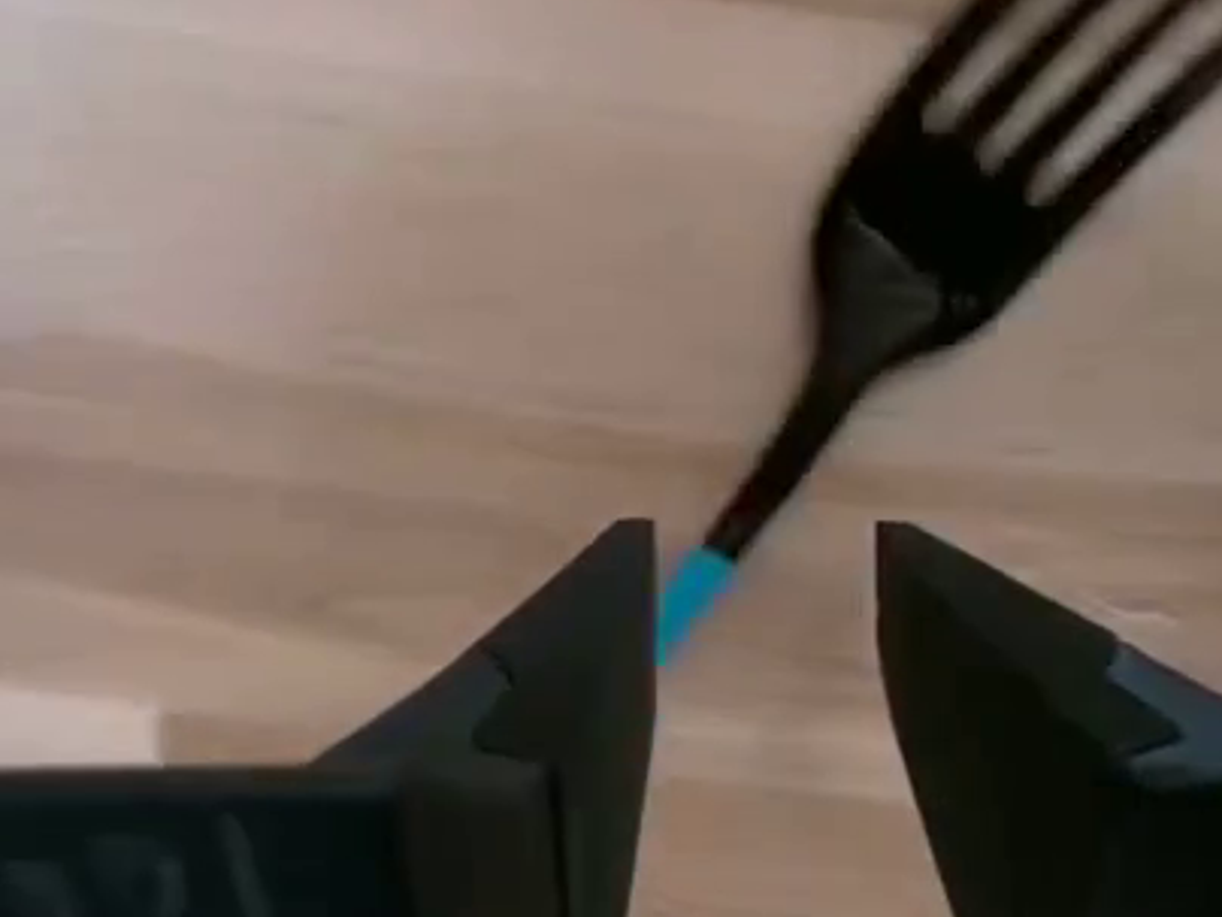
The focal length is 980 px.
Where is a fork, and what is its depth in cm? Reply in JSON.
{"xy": [945, 225], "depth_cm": 11.2}
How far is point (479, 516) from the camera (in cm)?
12.5
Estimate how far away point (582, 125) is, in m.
0.109
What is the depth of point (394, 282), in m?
0.116
